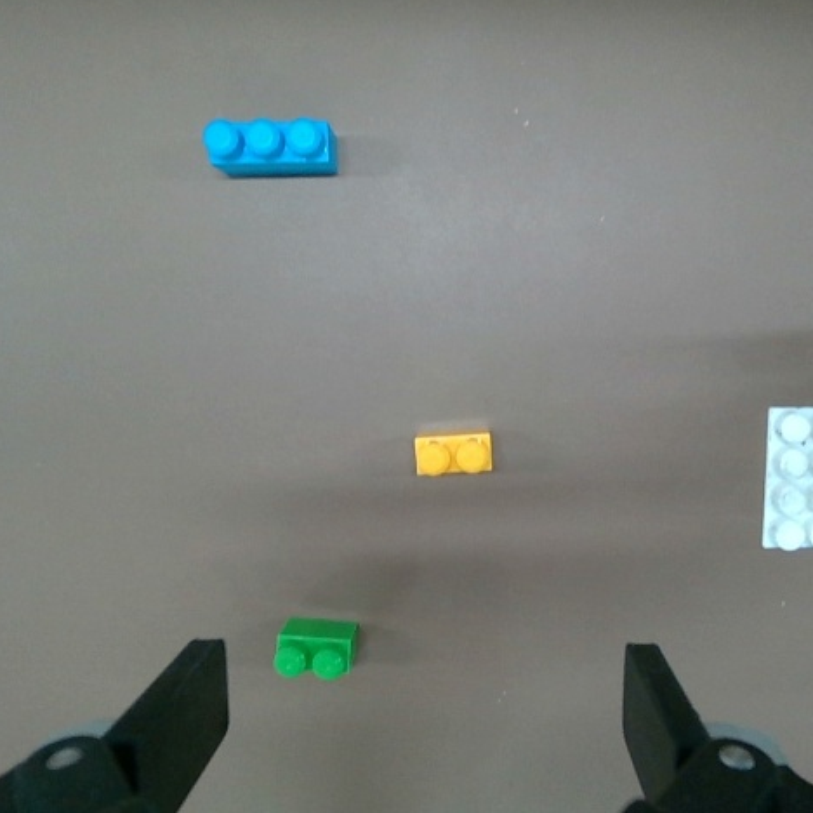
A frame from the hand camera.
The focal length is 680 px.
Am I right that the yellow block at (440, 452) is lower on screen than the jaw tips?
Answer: no
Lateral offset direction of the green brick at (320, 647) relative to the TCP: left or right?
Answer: left
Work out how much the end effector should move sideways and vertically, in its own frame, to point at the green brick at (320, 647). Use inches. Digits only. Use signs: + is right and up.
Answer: (-4.6, -6.9)
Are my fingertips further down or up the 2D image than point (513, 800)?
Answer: up
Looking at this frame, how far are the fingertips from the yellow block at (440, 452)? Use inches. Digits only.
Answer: 14.9
